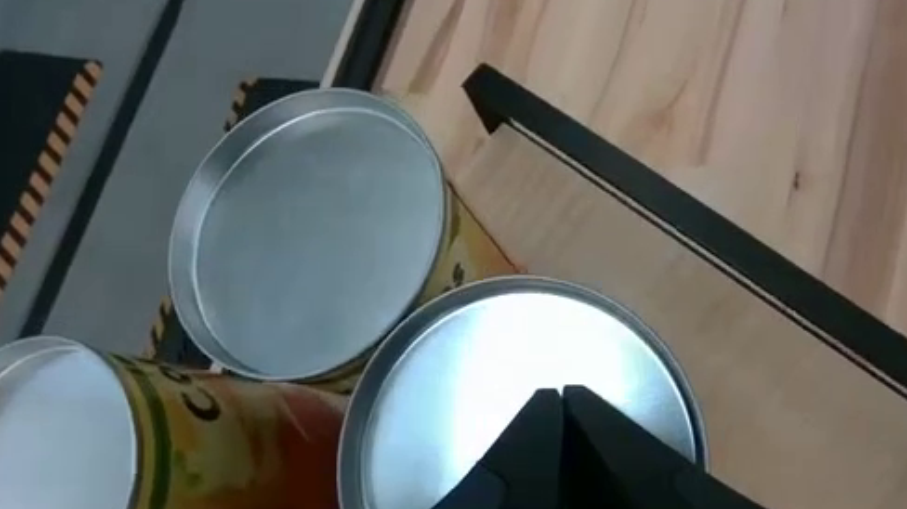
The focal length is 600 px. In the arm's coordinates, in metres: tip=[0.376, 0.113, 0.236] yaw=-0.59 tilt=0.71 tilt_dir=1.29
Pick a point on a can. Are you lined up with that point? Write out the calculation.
Can: pixel (326, 231)
Spot straight below the gripper: (634, 476)
Error right in the image ~ -0.050 m
Error up in the image ~ 0.040 m
Image right, in the arm's axes = (cos(yaw), sin(yaw)) = (cos(-0.59), sin(-0.59)) = (0.831, -0.556)
Image up, in the arm's axes = (-sin(yaw), cos(yaw)) = (0.556, 0.831)
Move = error right * image right + error up * image up = -0.050 * (0.831, -0.556) + 0.040 * (0.556, 0.831) = (-0.019, 0.061) m
New position = tip + move = (0.376, 0.113) + (-0.019, 0.061) = (0.357, 0.174) m
Distance to move = sqrt((-0.019)**2 + 0.061**2) = 0.064 m
Lined up (within 0.02 m)? 0.064 >= 0.02, so no
